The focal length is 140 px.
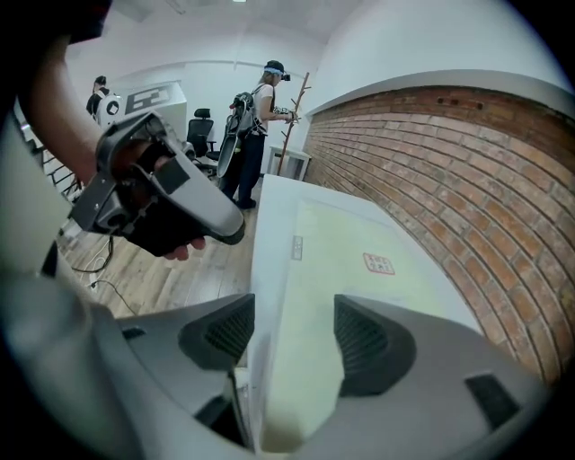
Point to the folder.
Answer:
(350, 260)

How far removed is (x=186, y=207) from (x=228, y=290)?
3.106ft

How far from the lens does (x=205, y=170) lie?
2.330 m

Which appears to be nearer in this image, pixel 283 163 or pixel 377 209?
pixel 377 209

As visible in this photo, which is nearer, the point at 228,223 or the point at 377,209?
the point at 228,223

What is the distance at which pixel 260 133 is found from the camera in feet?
3.643

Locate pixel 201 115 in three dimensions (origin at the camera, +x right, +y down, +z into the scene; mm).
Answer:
(-1682, -2119, 1795)

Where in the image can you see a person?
(260, 118)

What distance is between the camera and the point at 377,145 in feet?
2.239

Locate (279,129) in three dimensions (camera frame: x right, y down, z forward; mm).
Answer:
(-227, -1896, 2243)

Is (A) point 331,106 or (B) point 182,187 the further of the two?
(A) point 331,106

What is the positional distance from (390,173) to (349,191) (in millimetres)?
359

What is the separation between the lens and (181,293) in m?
0.692

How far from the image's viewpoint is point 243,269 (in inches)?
39.13

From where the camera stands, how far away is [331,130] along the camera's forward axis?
4.348 feet

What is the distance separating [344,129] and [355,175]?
1.899ft

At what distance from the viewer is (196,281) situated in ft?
2.604

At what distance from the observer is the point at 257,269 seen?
0.176m

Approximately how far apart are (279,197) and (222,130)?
278.8 cm
